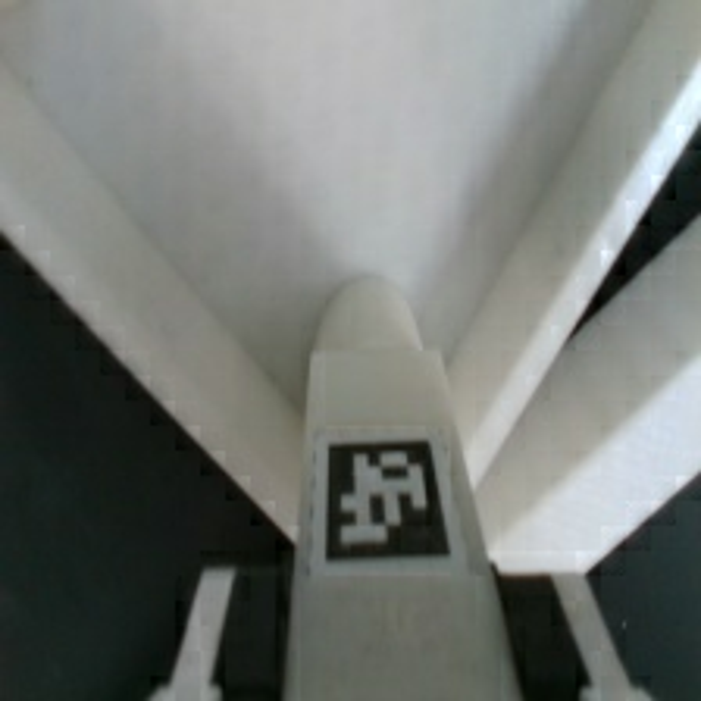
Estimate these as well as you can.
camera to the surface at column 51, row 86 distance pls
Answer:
Around 4.8 inches.
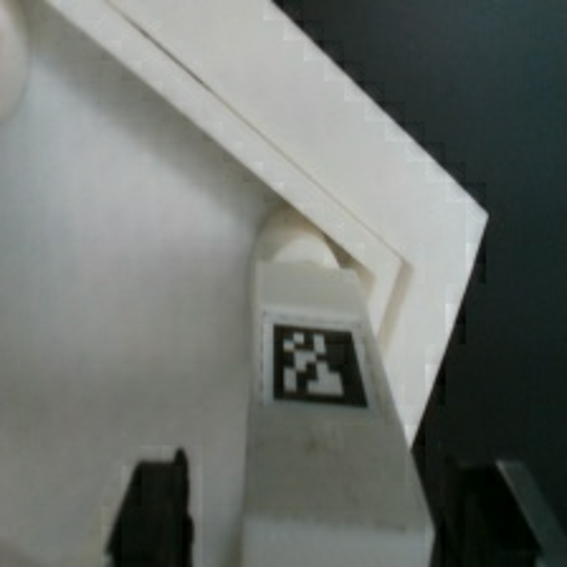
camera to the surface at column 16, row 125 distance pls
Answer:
Around 5.3 inches.
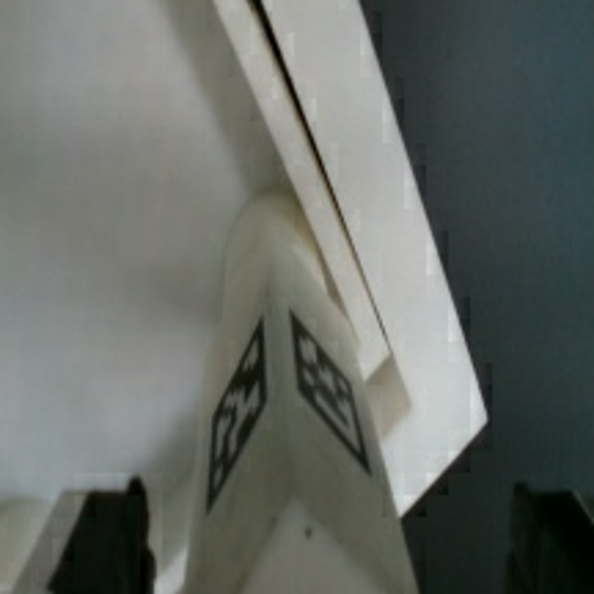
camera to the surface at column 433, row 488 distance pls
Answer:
Around 7.4 inches.
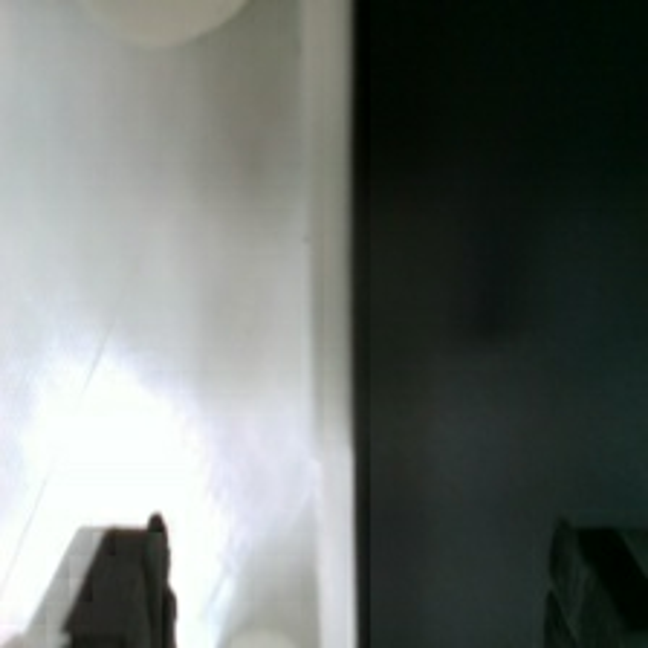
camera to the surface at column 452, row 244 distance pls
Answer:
Around 4.0 inches.
